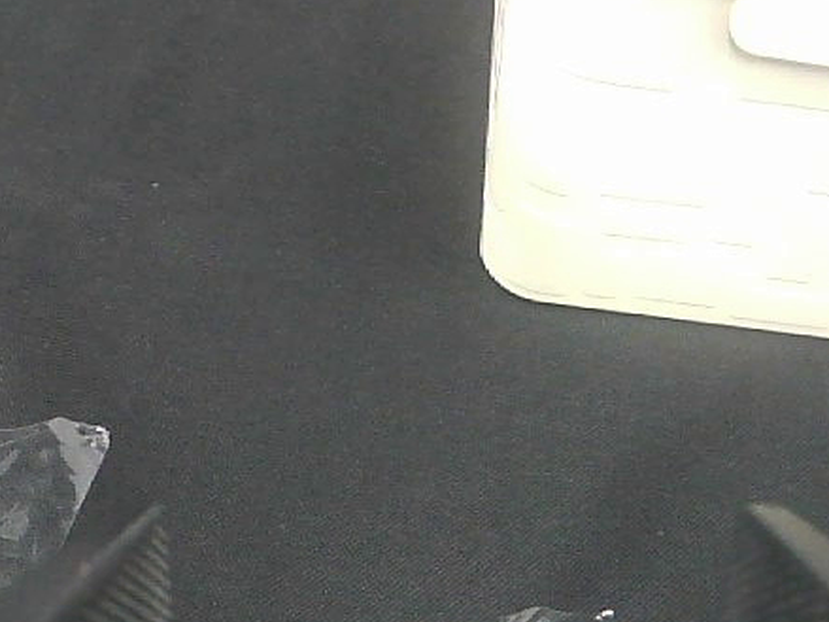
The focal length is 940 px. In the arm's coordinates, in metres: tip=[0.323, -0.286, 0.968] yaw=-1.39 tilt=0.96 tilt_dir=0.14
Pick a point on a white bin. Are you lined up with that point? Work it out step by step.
White bin: pixel (733, 155)
Spot straight below the gripper: below the image
Gap right in the image ≈ 0.127 m
Gap up in the image ≈ 0.226 m
Image right, in the arm's axes = (cos(yaw), sin(yaw)) = (cos(-1.39), sin(-1.39)) = (0.180, -0.984)
Image up, in the arm's axes = (-sin(yaw), cos(yaw)) = (0.984, 0.180)
Move = gap right * image right + gap up * image up = 0.127 * (0.180, -0.984) + 0.226 * (0.984, 0.180) = (0.245, -0.084) m
Goal = tip + move = (0.323, -0.286) + (0.245, -0.084) = (0.568, -0.370) m
Length of the move = sqrt(0.245^2 + (-0.084)^2) = 0.259 m
Lined up (within 0.02 m)? 0.259 >= 0.02, so no
